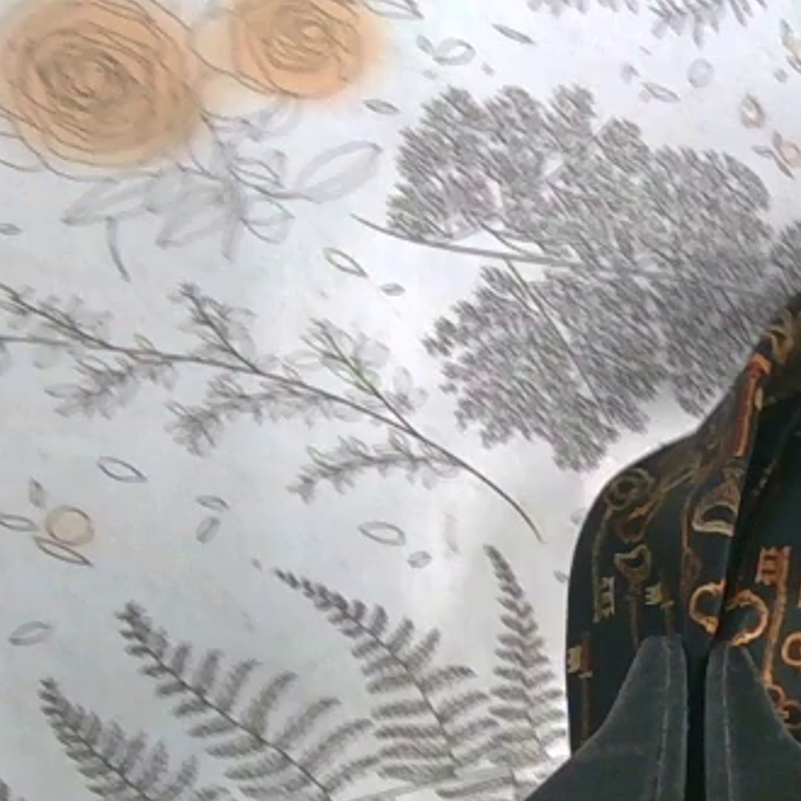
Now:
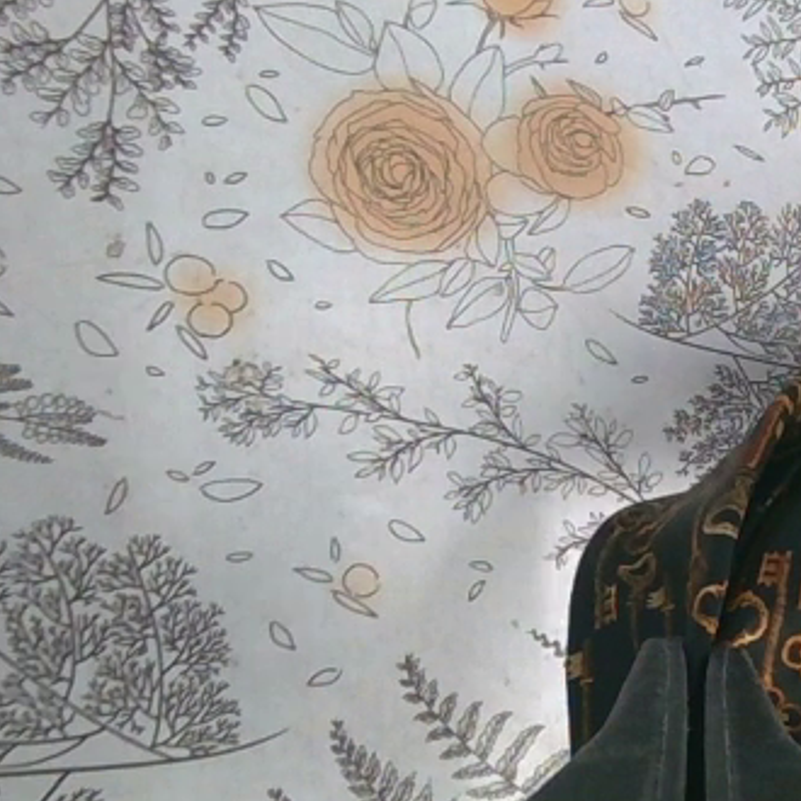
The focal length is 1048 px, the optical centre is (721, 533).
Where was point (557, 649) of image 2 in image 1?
[307, 589]
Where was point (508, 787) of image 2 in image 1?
[258, 744]
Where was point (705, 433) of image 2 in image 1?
[474, 343]
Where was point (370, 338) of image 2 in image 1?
[66, 262]
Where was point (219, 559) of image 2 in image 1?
out of view
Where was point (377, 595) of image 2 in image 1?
[90, 541]
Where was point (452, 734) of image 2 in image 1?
[187, 687]
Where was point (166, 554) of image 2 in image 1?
out of view
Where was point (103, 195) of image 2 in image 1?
out of view
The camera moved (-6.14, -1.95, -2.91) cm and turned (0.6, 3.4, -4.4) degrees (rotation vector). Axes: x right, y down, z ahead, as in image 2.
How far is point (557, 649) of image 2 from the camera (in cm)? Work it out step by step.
In image 1: (307, 589)
Lens distortion: small
Corrected for the turn = (307, 589) rotated by (-0.6, -3.4, 4.4) degrees = (230, 566)
Shift in x = 230 - 557 = -327 px
Pixels from centre = 230 - 721 = -491 px
Depth = (focal length × move right - pixels from centre × move ahead) / shift = (1048 × (-6.14) - (-491) × (-2.91)) / (-327) = (-6434.72 - 1428.81) / (-327) = -7863.53 / (-327) = 24.0 cm
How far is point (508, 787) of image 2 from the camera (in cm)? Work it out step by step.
In image 1: (258, 744)
Lens distortion: small
Corrected for the turn = (258, 744) rotated by (-0.6, -3.4, 4.4) degrees = (165, 722)
Shift in x = 165 - 508 = -343 px
Pixels from centre = 165 - 721 = -556 px
Depth = (focal length × move right - pixels from centre × move ahead) / shift = (1048 × (-6.14) - (-556) × (-2.91)) / (-343) = (-6434.72 - 1617.96) / (-343) = -8052.68 / (-343) = 23.5 cm
